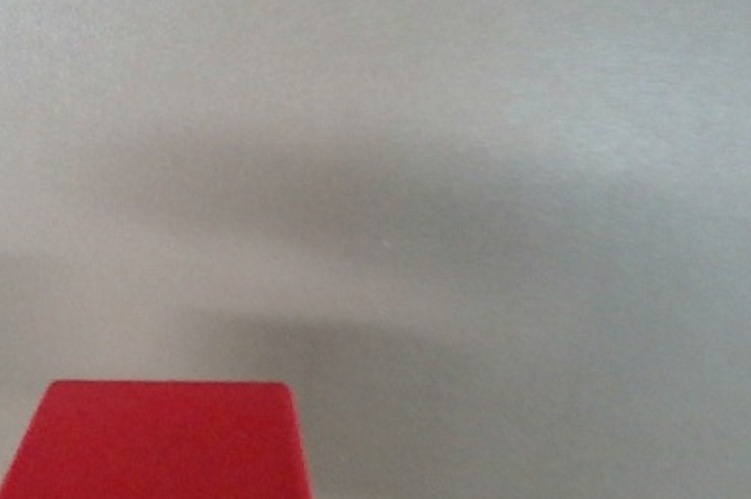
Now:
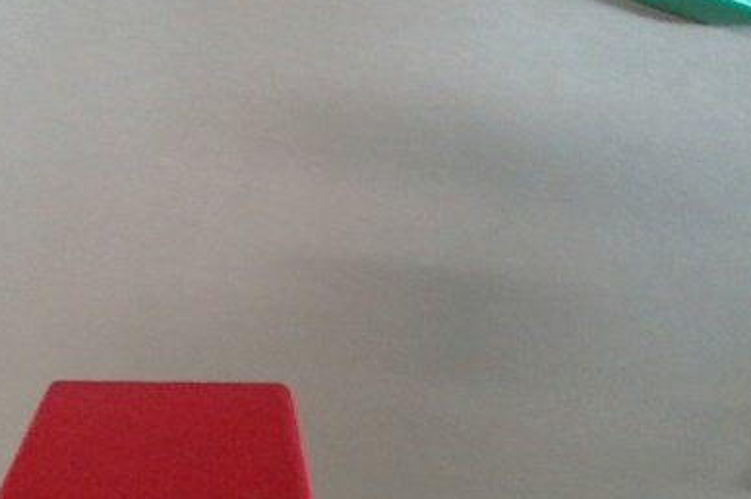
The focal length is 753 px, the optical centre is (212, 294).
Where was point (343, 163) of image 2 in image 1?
[627, 265]
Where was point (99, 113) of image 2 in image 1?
[293, 175]
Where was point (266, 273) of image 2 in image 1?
[496, 412]
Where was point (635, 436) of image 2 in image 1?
out of view
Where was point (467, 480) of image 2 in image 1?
out of view
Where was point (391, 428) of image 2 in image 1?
out of view
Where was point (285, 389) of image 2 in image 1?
moved
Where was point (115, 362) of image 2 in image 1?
out of view
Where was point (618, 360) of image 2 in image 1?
out of view
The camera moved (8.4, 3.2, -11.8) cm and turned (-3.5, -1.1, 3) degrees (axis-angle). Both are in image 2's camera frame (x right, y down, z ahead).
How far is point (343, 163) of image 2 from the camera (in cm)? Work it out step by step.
Same point in image 1: (627, 265)
Lens distortion: small
With the camera's turn undone = (627, 265) rotated by (3.5, 1.1, -3) degrees = (645, 196)
Disparity in x = 645 − 343 = 302 px
Pixels from centre = 645 − 212 = 433 px
Depth = (focal length × move right − pixels from centre × move ahead) / disparity = (753 × 8.4 − 433 × (-11.8)) / 302 = (6325.2 − (-5109.4)) / 302 = 11434.6 / 302 = 37.9 cm
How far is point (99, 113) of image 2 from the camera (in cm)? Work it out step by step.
Same point in image 1: (293, 175)
Lens distortion: small
With the camera's turn undone = (293, 175) rotated by (3.5, 1.1, -3) degrees = (301, 122)
Disparity in x = 301 − 99 = 202 px
Pixels from centre = 301 − 212 = 89 px
Depth = (focal length × move right − pixels from centre × move ahead) / disparity = (753 × 8.4 − 89 × (-11.8)) / 202 = (6325.2 − (-1050.2)) / 202 = 7375.4 / 202 = 36.5 cm
